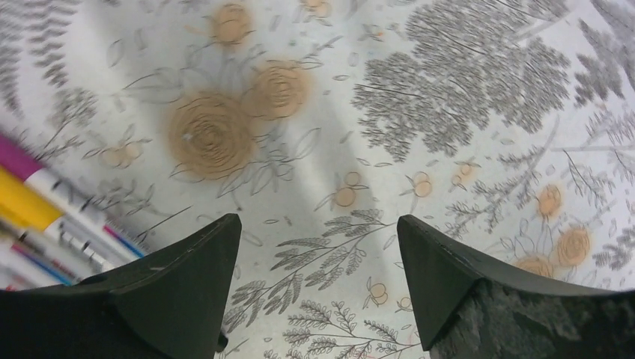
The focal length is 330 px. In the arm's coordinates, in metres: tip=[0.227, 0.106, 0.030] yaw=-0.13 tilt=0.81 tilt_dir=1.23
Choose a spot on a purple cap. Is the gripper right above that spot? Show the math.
Purple cap: at (19, 164)
Where the gripper would land: (308, 212)
Error right in the image ≈ -0.129 m
Error up in the image ≈ 0.029 m
Image right, in the arm's axes = (cos(yaw), sin(yaw)) = (cos(-0.13), sin(-0.13)) = (0.992, -0.130)
Image up, in the arm's axes = (-sin(yaw), cos(yaw)) = (0.130, 0.992)
Move = error right × image right + error up × image up = -0.129 × (0.992, -0.130) + 0.029 × (0.130, 0.992) = (-0.124, 0.046) m
New position = tip + move = (0.227, 0.106) + (-0.124, 0.046) = (0.103, 0.152) m
Distance to move = √((-0.124)² + 0.046²) = 0.132 m
Lined up (within 0.02 m)? 0.132 ≥ 0.02, so no
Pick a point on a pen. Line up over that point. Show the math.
Pen: at (38, 177)
Where the gripper would land: (308, 212)
Error right in the image ≈ -0.123 m
Error up in the image ≈ 0.022 m
Image right, in the arm's axes = (cos(yaw), sin(yaw)) = (cos(-0.13), sin(-0.13)) = (0.992, -0.130)
Image up, in the arm's axes = (-sin(yaw), cos(yaw)) = (0.130, 0.992)
Move = error right × image right + error up × image up = -0.123 × (0.992, -0.130) + 0.022 × (0.130, 0.992) = (-0.119, 0.038) m
New position = tip + move = (0.227, 0.106) + (-0.119, 0.038) = (0.108, 0.144) m
Distance to move = √((-0.119)² + 0.038²) = 0.125 m
Lined up to begin with (within 0.02 m)? 0.125 ≥ 0.02, so no
